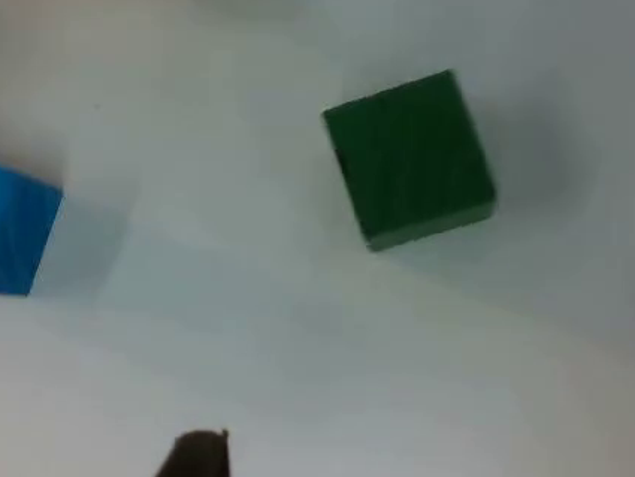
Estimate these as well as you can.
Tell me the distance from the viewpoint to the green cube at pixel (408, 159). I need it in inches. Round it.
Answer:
It's about 13 in away.
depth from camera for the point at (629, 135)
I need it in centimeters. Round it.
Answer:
Approximately 36 cm.
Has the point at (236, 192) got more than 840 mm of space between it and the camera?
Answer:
No.
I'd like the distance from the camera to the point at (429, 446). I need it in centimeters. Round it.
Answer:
Somewhere near 35 cm.
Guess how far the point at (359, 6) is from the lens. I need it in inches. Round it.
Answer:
That's 15 in.
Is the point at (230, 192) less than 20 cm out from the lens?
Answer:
No.
